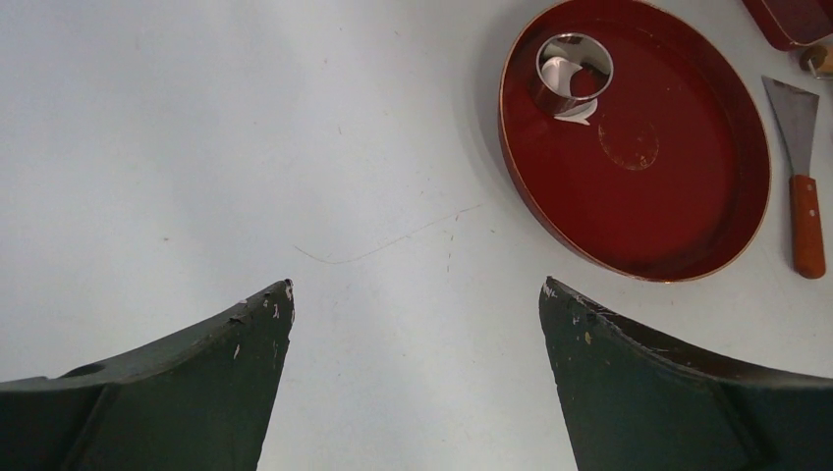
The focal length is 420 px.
1. Sideways distance, fingertips to the round red plate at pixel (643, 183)?
a: 22.6 cm left
b: 22.6 cm right
b
